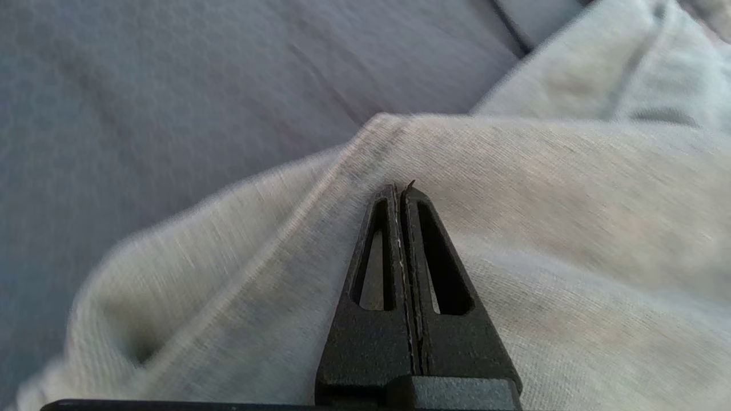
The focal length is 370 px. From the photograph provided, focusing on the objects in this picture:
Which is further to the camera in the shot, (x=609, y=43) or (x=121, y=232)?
(x=609, y=43)

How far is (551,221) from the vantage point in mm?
147

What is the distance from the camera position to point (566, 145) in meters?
0.148

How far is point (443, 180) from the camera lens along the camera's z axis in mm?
139

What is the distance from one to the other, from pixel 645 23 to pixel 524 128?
0.136 metres

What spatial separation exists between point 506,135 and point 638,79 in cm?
12.2

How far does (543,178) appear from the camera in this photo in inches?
5.73

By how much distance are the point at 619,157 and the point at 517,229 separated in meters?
0.056

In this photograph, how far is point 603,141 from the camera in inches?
5.99

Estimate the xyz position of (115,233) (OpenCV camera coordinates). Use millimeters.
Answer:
(-84, 8, 123)

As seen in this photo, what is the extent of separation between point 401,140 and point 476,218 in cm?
4.1

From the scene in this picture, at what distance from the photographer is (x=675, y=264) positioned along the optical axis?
155 millimetres

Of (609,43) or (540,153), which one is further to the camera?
(609,43)

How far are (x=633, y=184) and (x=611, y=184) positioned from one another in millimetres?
11

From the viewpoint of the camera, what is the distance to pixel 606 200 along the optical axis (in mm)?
151

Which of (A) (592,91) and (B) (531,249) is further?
(A) (592,91)

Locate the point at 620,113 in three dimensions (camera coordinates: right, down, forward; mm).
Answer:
(136, -52, 196)

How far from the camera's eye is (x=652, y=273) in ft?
0.500

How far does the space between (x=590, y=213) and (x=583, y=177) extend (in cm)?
1.5

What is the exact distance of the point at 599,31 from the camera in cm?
19.8

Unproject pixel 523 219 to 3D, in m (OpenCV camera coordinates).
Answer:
(0.062, 0.003, 0.145)
